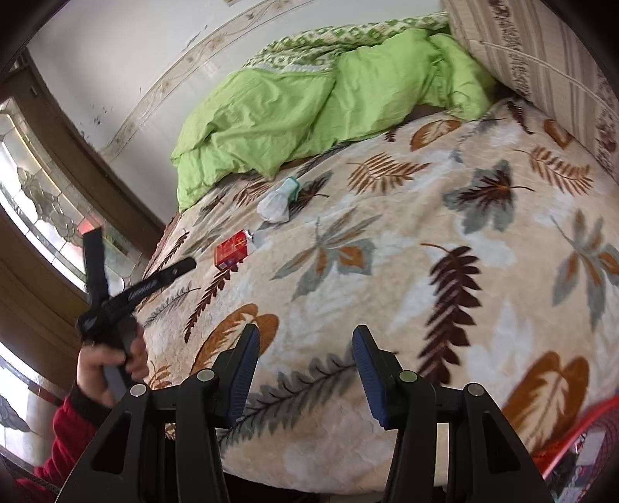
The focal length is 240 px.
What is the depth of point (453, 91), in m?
0.36
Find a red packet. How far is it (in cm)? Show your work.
Location: (231, 254)
Edges: (214, 264), (249, 240)
Span in pixels = √((249 - 214)² + (264 - 240)²) = 42 px
Physical span ≈ 8.1 cm
Distance from the camera = focal length · physical span / span in pixels = 240 · 8.1 / 42 = 46.3 cm
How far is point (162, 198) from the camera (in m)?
1.12
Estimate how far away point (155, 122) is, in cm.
79.3
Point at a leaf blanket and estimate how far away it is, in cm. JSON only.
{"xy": [426, 252], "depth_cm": 25.7}
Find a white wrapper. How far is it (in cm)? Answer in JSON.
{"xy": [277, 203], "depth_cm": 42.6}
